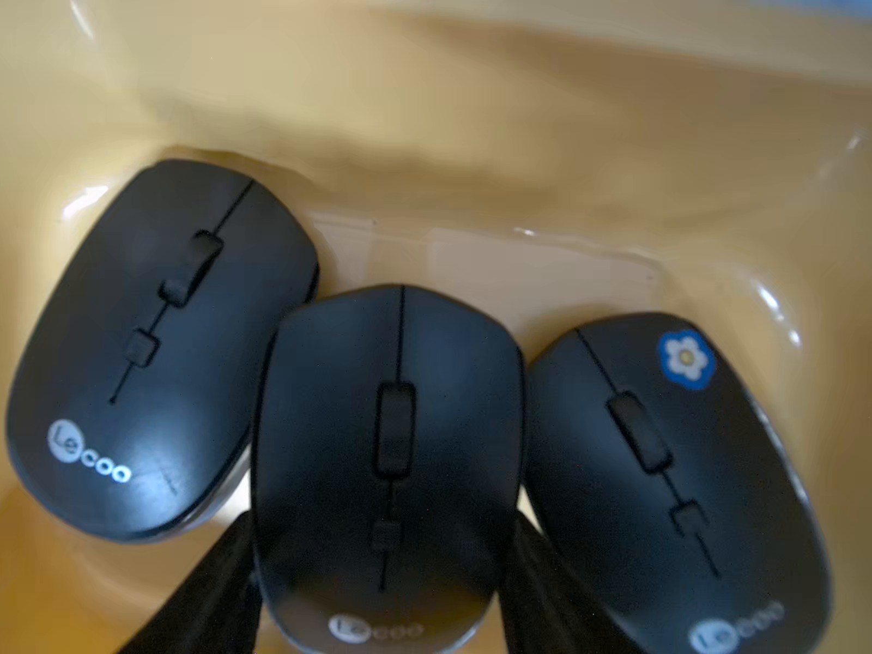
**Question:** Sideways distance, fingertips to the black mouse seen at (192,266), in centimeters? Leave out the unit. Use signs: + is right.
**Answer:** -4.6

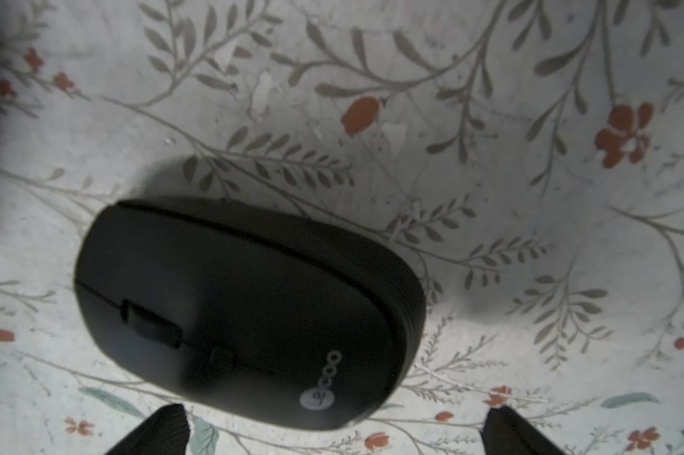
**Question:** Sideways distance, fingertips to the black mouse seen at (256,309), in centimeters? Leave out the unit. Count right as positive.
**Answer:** -2.0

